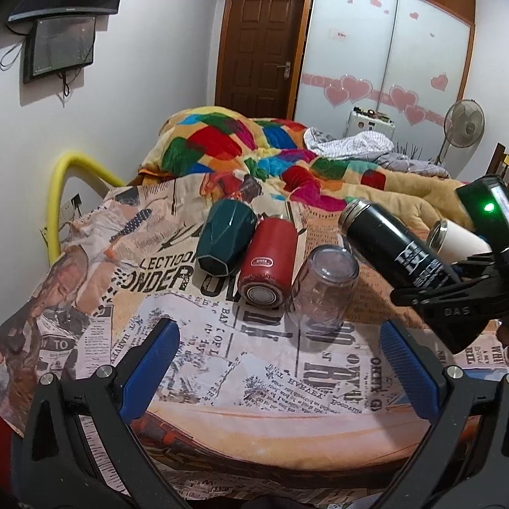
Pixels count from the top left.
Query: Is the red cup's width under 30mm?
Result: No
Query: camera to the newspaper-print sheet at pixel [258, 407] distance pls
Roughly is fine. Reply in plain English.
Result: Roughly 192mm.
